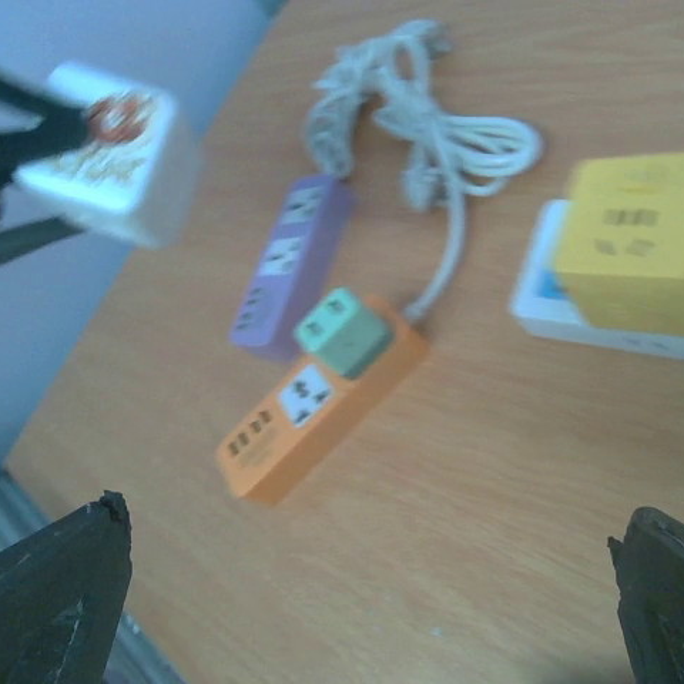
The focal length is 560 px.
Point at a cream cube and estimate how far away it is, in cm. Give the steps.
Location: (124, 185)
Edges: (89, 230), (138, 83)
Size in the image = √((138 − 89)² + (230 − 83)²) = 155 px
Real size ≈ 6.8 cm
Distance from the camera = focal length × real size ÷ size in the image = 560 × 6.8 ÷ 155 = 24.6 cm
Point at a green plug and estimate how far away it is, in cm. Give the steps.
Location: (342, 334)
Edges: (313, 308), (372, 361)
Size in the image = √((372 − 313)² + (361 − 308)²) = 79 px
Real size ≈ 4.9 cm
Distance from the camera = focal length × real size ÷ size in the image = 560 × 4.9 ÷ 79 = 34.7 cm
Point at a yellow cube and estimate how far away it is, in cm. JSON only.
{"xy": [644, 250], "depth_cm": 22.1}
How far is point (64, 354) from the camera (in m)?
0.688
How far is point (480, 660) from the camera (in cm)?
27.0
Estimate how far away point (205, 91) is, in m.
0.751
